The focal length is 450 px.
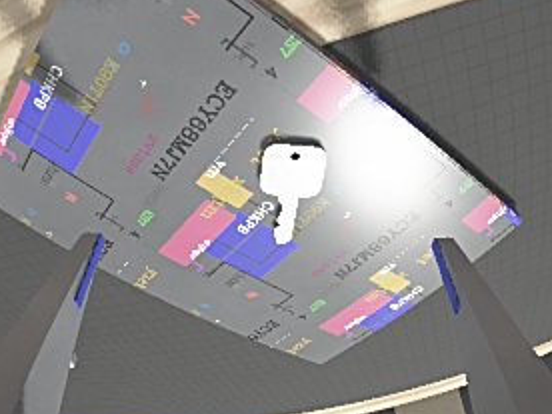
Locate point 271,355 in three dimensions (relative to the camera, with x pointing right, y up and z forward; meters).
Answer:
(-0.003, -0.099, 0.287)

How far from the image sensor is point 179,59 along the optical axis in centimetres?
14.5

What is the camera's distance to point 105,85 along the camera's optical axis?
0.151 m

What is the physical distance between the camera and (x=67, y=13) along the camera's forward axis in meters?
0.132

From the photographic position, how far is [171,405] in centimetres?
34.6

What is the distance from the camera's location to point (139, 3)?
13.1 centimetres

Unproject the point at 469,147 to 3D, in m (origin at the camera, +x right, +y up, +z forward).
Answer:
(0.085, 0.024, 0.183)

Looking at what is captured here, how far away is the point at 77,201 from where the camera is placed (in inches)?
7.38

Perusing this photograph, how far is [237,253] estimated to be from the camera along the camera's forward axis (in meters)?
0.207

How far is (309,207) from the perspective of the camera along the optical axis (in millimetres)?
189
